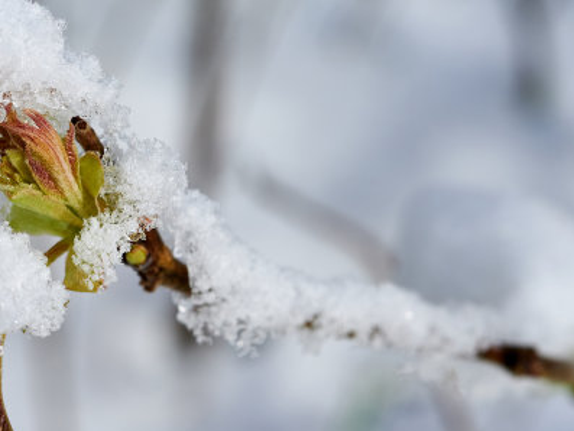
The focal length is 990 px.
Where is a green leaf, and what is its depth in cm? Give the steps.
Pixel: (39, 223)
Edges: (7, 216), (80, 230)
Size in pixels = √((80 - 7)² + (230 - 216)²) = 74 px
Real size ≈ 1.3 cm
Distance from the camera = focal length × real size / size in pixels = 990 × 1.3 / 74 = 17.4 cm
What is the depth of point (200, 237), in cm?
18.4
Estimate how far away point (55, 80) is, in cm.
16.4
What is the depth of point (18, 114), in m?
0.164
